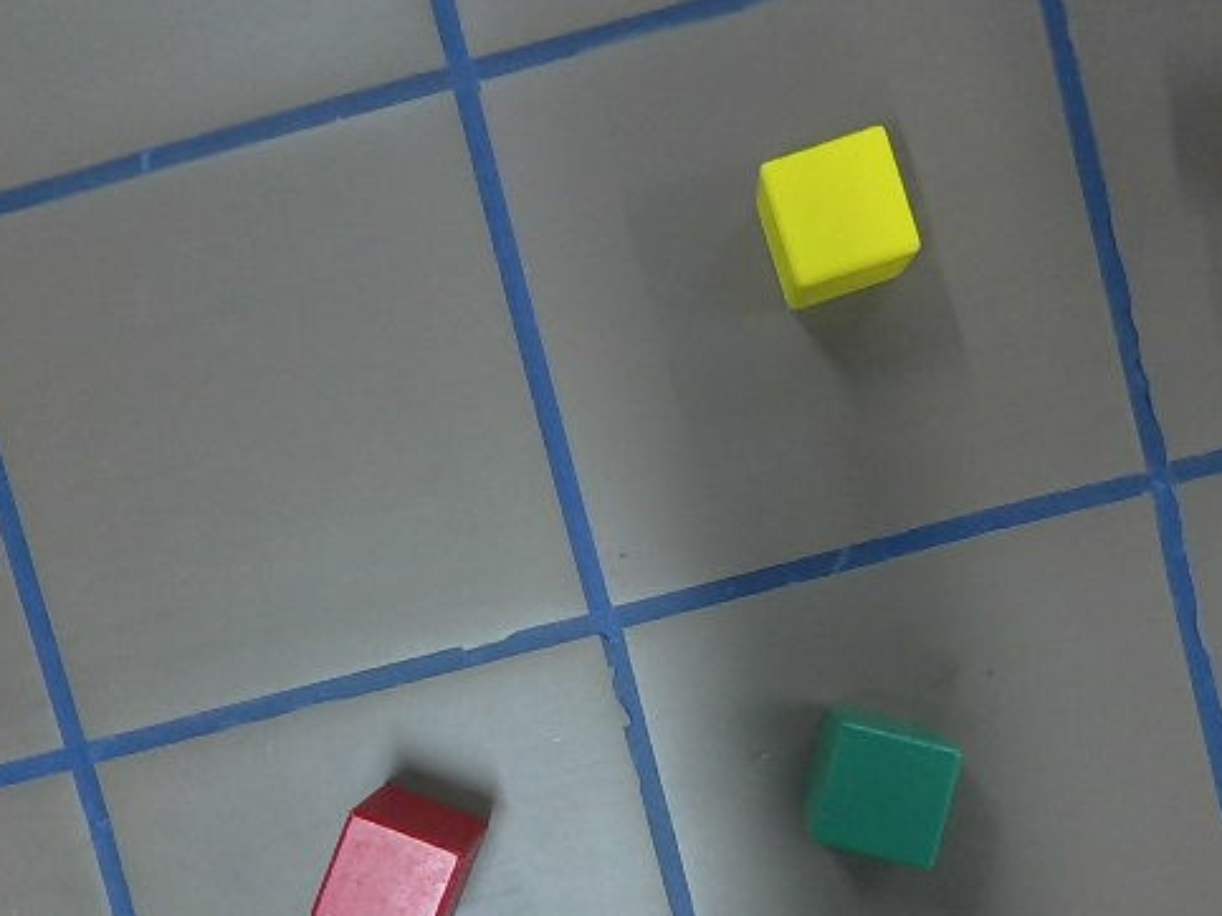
If a vertical crop line were drawn between the red block at 403,856 and the green cube at 881,778, which side, right or left, should you keep to retain the green cube at 881,778?

right

Were the red block at 403,856 and the green cube at 881,778 swapped, would the camera then see the red block at 403,856 to the right or left of the green cube at 881,778?

right

